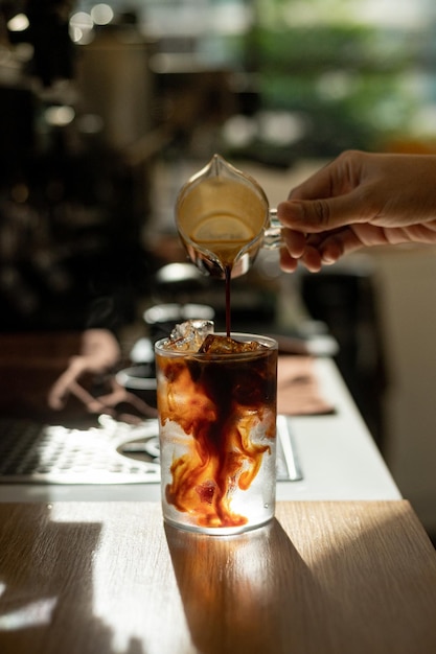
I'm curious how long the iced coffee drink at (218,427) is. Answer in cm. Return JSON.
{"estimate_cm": 12.6}

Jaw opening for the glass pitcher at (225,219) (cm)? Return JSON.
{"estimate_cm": 6.6}

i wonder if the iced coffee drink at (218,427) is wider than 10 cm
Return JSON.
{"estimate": false}

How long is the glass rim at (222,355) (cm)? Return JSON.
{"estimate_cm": 7.5}

